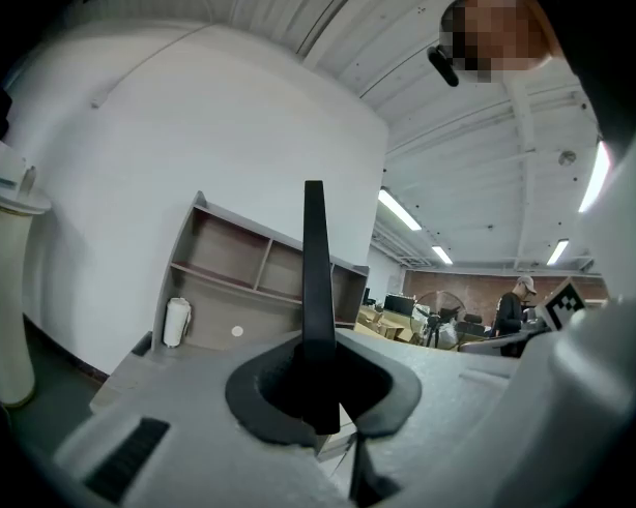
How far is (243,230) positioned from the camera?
1.935ft

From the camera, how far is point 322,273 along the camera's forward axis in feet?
0.305

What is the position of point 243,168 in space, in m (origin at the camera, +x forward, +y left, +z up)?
(0.645, 0.349, 0.406)

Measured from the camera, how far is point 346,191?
96.4 centimetres

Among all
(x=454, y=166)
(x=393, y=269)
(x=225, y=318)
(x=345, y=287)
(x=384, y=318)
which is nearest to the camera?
(x=225, y=318)

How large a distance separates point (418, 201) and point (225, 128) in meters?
2.961

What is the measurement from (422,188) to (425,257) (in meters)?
3.644

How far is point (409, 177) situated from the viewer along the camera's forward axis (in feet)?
6.647

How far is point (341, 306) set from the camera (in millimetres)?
920

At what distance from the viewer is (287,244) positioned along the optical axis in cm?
62.9

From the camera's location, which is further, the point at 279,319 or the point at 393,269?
the point at 393,269

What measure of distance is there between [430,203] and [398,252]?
9.528 ft

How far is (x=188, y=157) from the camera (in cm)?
51.0

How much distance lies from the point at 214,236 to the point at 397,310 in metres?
3.063

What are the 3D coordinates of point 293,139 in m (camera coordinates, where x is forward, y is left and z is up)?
(0.775, 0.140, 0.661)

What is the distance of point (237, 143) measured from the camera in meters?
0.622

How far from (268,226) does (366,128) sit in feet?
4.042

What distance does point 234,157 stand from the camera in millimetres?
620

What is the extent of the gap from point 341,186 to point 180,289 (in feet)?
3.307

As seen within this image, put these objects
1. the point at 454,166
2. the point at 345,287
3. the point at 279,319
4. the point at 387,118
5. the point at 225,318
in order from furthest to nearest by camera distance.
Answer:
the point at 454,166, the point at 387,118, the point at 345,287, the point at 279,319, the point at 225,318

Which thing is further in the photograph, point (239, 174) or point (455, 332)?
point (455, 332)

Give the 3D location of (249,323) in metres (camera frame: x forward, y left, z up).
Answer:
(0.654, 0.318, -0.321)

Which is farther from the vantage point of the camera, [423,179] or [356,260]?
[423,179]
